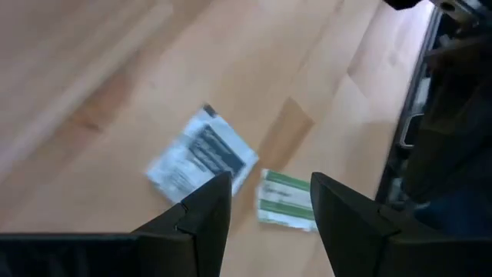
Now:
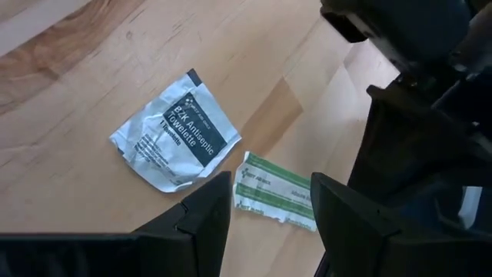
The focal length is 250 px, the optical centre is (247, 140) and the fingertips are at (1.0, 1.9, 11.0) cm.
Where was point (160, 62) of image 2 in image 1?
[179, 102]
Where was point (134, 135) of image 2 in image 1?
[167, 168]
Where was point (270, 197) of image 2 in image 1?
[292, 208]
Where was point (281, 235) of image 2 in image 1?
[309, 244]
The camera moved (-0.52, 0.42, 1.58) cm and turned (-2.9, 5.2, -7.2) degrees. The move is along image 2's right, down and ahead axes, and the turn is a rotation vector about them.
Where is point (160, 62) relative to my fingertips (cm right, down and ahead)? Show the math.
In image 1: (179, 102)
Lens distortion: small
Corrected for the turn = (179, 102) rotated by (2.9, -5.2, 7.2) degrees = (160, 78)
Parallax in y = 78 - 62 = 16 px
Pixels from centre = 78 - 140 = -62 px
Depth = (focal length × move down - pixels from centre × move ahead) / parallax = (250 × 0.42 - (-62) × 1.58) / 16 = (105 - (-97.96)) / 16 = 202.96 / 16 = 12.7 cm
Right of the camera = (x - centre x) × depth / focal length = (160 - 247) × 12.7 / 250 = -4.4 cm
Down from the camera = (y - centre y) × depth / focal length = (62 - 140) × 12.7 / 250 = -4.0 cm
From the fingertips = (right, down, depth) - fingertips = (-4.4, -4.0, 12.7) - (1.0, 1.9, 11.0) = (-5.4, -5.9, 1.7) cm
Is that point where the fingertips would close? no
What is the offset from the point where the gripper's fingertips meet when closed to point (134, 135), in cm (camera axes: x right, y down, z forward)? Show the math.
In image 1: (167, 168)
Lens distortion: small
Corrected for the turn = (167, 168) rotated by (2.9, -5.2, 7.2) degrees = (139, 144)
Parallax in y = 144 - 135 = 9 px, too small to triangulate
Estimated depth ≈ 11.4 cm
Right of the camera = (x - centre x) × depth / focal length = (134 - 247) × 11.4 / 250 = -5.2 cm
Down from the camera = (y - centre y) × depth / focal length = (135 - 140) × 11.4 / 250 = -0.2 cm
From the fingertips = (right, down, depth) - fingertips = (-5.2, -0.2, 11.4) - (1.0, 1.9, 11.0) = (-6.2, -2.1, 0.4) cm
Is that point where the fingertips would close? no
